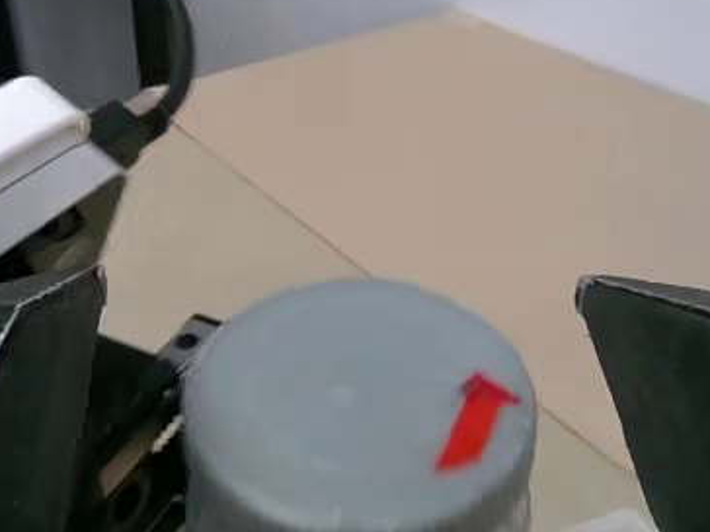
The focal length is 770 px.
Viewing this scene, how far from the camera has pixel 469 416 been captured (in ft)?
0.318

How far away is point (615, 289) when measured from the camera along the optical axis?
0.323 ft

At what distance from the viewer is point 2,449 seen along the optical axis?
6.7 cm

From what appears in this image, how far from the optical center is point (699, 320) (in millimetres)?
82

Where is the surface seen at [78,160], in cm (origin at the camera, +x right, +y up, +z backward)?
(-5.1, 2.0, -13.8)

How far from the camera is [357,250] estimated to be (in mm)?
509

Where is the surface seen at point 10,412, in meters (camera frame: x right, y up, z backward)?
(-0.032, -0.014, -0.069)

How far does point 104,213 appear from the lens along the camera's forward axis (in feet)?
0.487

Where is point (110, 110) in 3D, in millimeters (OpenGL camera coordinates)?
(-53, 34, -162)

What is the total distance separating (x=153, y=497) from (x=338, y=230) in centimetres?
38.0

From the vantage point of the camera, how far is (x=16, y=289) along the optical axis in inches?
3.25

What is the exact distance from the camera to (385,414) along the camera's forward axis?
0.095 metres

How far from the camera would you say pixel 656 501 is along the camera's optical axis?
3.60 inches

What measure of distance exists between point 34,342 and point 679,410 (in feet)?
0.222

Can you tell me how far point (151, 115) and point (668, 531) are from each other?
0.129m
